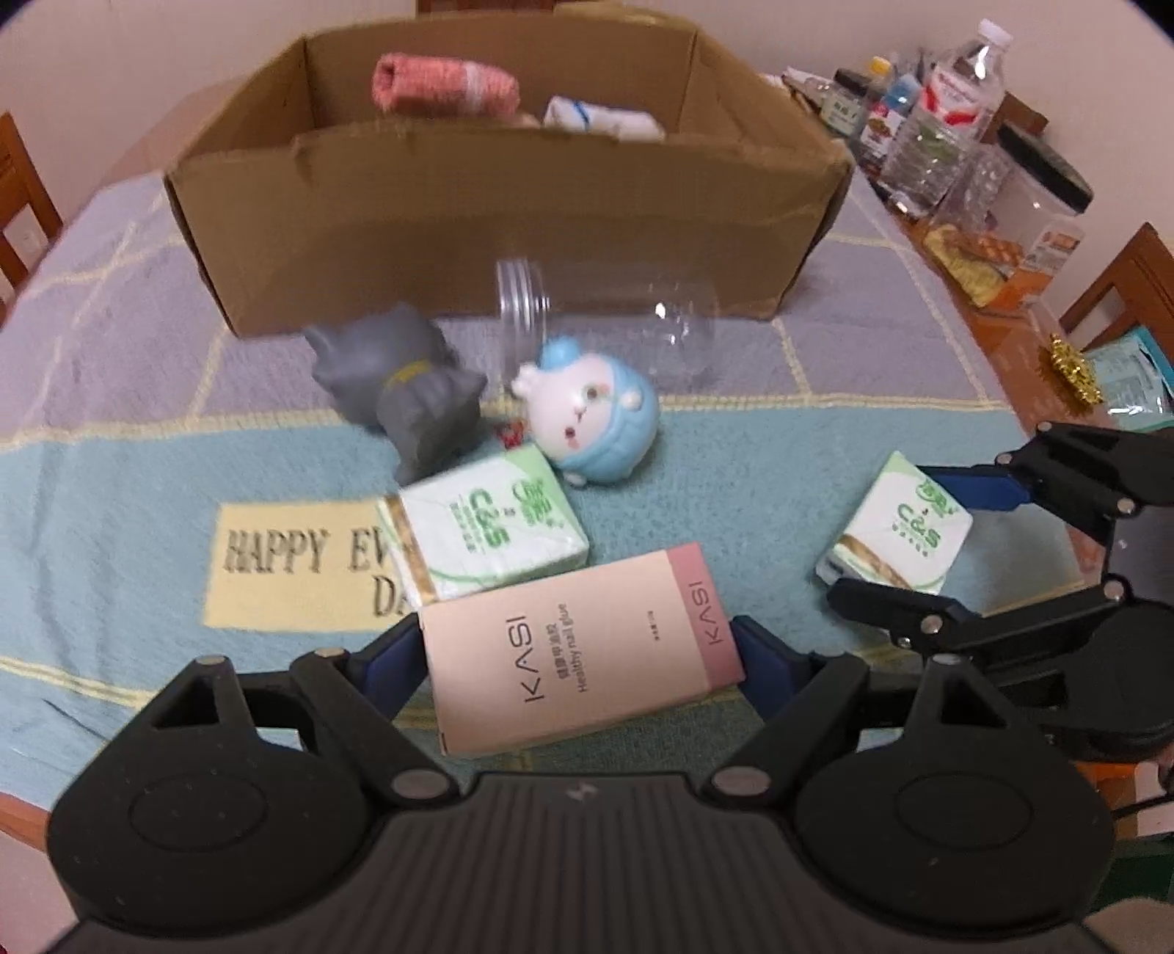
**Question:** What's the minimum gripper opening that fits around the light blue toy located at column 593, row 415? Answer in a sentence.
**Answer:** I'd say 5.1 centimetres.

**Question:** Say which is more distant from the camera: the cardboard box located at column 315, row 207 or the pink knitted cloth located at column 409, row 84. Tell me briefly.
**Answer:** the pink knitted cloth

